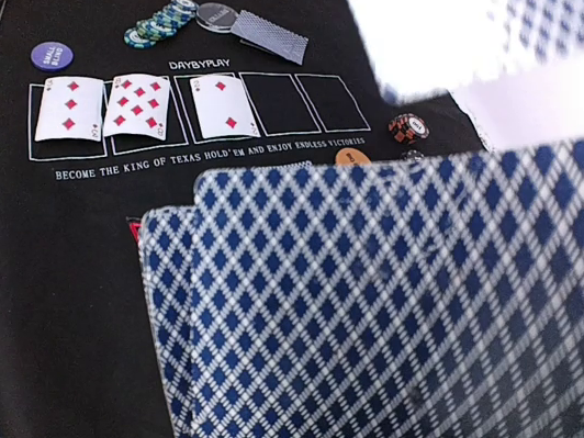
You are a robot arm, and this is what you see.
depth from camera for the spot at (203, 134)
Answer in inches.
13.6 inches
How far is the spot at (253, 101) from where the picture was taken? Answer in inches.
15.5 inches
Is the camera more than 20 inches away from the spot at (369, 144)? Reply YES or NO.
NO
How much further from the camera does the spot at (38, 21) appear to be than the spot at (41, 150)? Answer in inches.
2.3 inches
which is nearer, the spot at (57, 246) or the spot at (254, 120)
The spot at (57, 246)
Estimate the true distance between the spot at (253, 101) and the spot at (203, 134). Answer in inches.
3.2 inches
